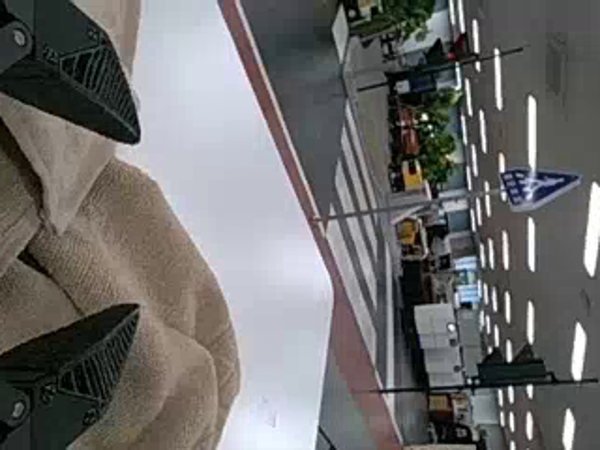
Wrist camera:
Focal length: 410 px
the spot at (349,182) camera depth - 213.4 in
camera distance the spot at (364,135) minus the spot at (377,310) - 55.8 in
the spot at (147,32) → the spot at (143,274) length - 8.6 in
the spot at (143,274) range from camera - 10.6 in
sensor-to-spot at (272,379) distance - 19.2 in
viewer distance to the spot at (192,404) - 10.8 in
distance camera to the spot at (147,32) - 13.7 in
